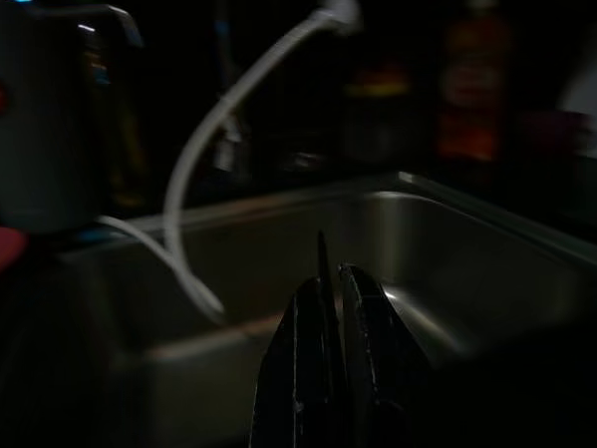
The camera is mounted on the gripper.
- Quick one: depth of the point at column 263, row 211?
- Estimated at 551 millimeters.
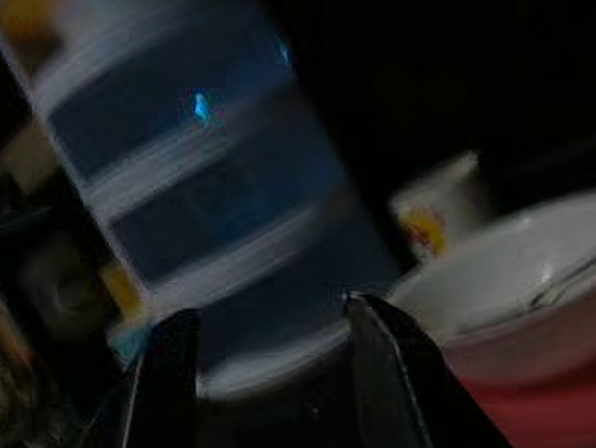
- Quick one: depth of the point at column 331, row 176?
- Estimated at 572 millimeters.
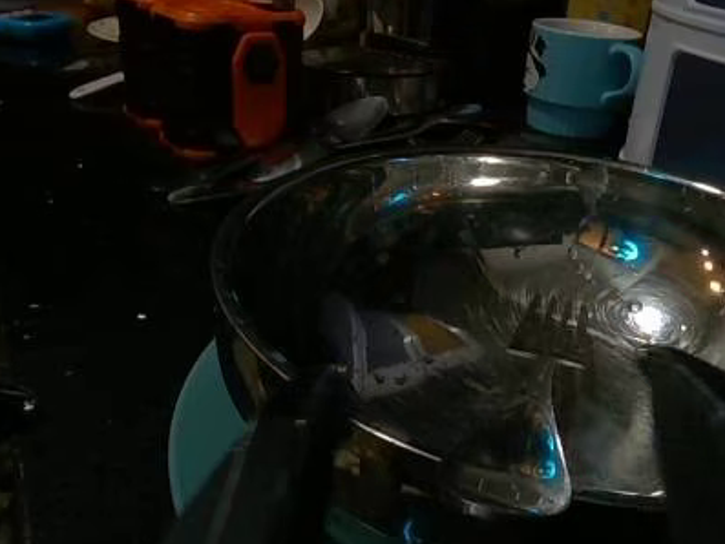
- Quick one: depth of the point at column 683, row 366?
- Estimated at 102 millimeters.
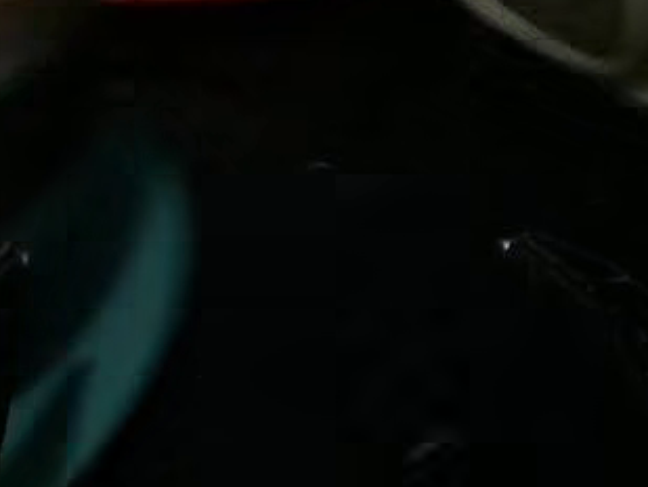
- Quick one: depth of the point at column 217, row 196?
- Estimated at 222 millimeters.
